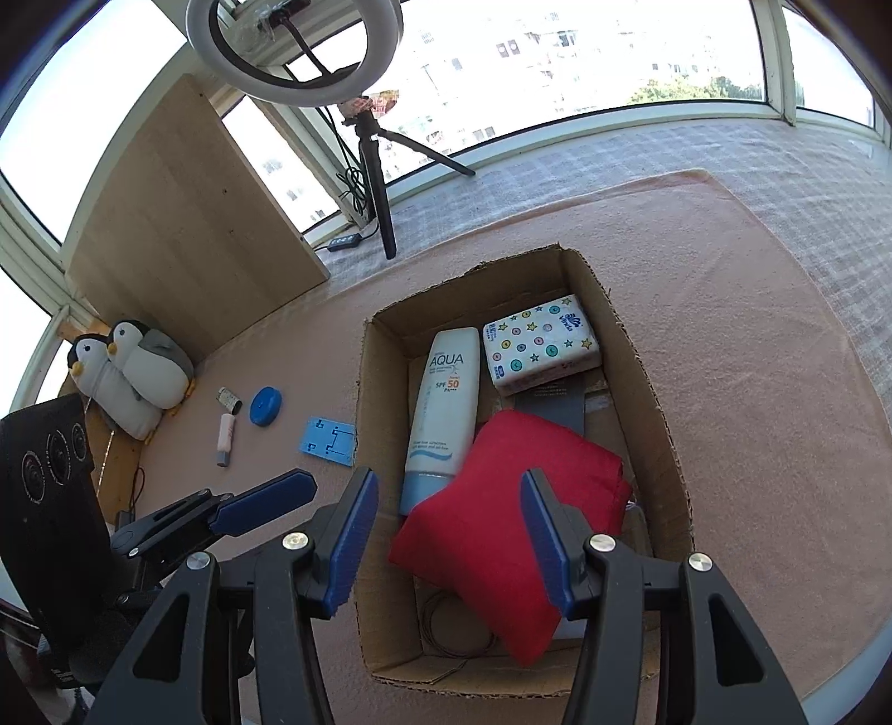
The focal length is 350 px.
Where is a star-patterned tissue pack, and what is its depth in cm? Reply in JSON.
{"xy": [541, 346], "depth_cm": 21.6}
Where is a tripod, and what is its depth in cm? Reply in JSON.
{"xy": [374, 168], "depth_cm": 35.3}
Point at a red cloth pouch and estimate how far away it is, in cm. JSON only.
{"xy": [502, 519], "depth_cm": 15.9}
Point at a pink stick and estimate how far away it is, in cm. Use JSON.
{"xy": [224, 439], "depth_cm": 37.1}
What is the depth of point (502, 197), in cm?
38.9
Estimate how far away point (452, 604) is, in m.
0.189
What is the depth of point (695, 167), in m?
0.284
